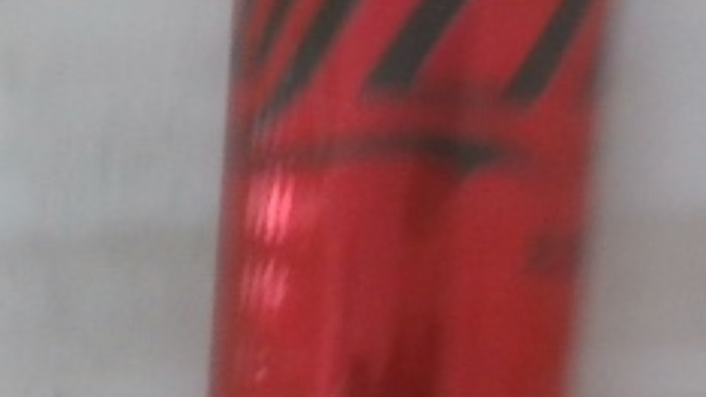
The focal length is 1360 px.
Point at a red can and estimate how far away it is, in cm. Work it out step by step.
Position in the image: (401, 290)
Opposite edges: (223, 227), (579, 252)
Size in the image = sqrt((579 - 223)^2 + (252 - 227)^2) = 357 px
Real size: about 5.1 cm
Distance from the camera = focal length * real size / size in the image = 1360 * 5.1 / 357 = 19.4 cm
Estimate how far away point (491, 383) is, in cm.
18.7
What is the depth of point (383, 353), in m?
0.182
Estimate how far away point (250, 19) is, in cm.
19.0
